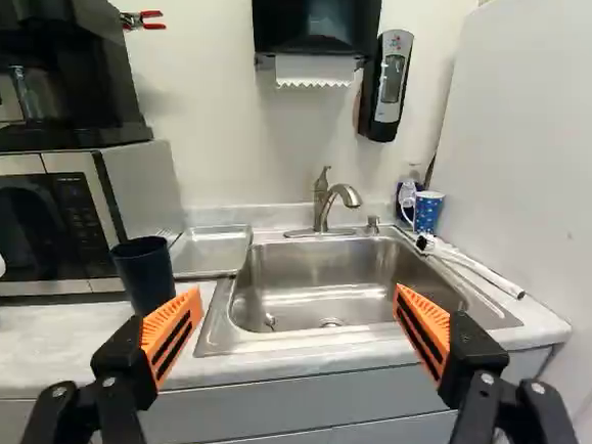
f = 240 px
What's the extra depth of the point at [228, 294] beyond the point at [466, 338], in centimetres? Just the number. 44.6
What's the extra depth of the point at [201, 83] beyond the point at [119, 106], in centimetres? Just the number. 21.6
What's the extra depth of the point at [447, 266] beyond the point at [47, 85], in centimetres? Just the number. 15.5
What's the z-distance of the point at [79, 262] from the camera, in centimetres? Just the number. 49.1
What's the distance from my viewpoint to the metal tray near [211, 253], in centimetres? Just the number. 73.8
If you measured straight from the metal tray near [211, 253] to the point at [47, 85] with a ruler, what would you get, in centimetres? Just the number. 51.6
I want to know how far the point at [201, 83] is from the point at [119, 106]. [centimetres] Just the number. 29.5
